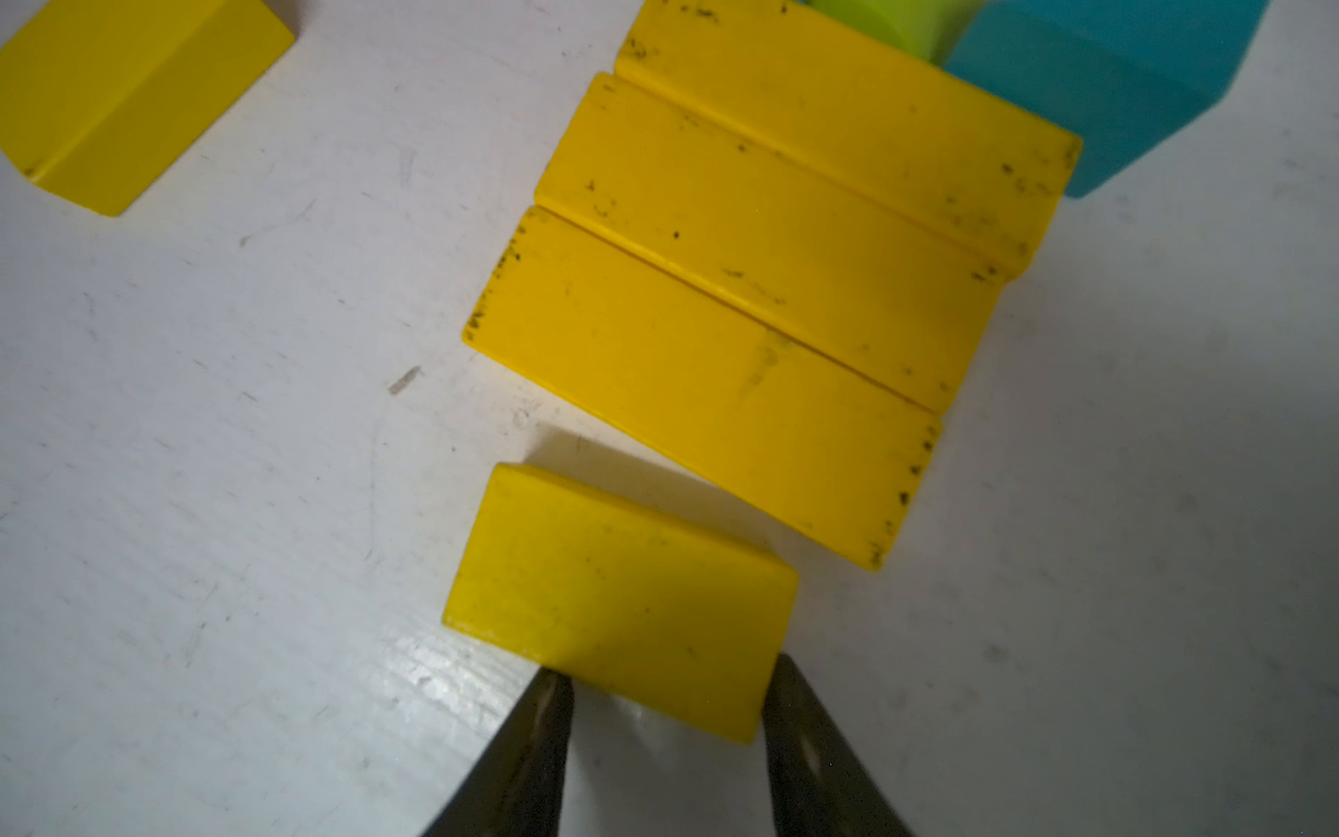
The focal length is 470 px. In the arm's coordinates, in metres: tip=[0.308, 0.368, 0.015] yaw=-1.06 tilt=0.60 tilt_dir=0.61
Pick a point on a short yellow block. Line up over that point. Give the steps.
Short yellow block: pixel (624, 602)
Going straight down, the gripper lands at: (667, 683)
Error right in the picture ≈ -0.007 m
Error up in the picture ≈ 0.018 m
Picture right, in the arm's axes = (cos(yaw), sin(yaw)) = (cos(-1.06), sin(-1.06)) = (0.489, -0.872)
Picture up, in the arm's axes = (-sin(yaw), cos(yaw)) = (0.872, 0.489)
Move = error right × picture right + error up × picture up = -0.007 × (0.489, -0.872) + 0.018 × (0.872, 0.489) = (0.012, 0.015) m
Goal = tip + move = (0.308, 0.368) + (0.012, 0.015) = (0.320, 0.383) m
Length of the move = √(0.012² + 0.015²) = 0.019 m
Lined up before the move (within 0.02 m)? 0.019 < 0.02, so yes
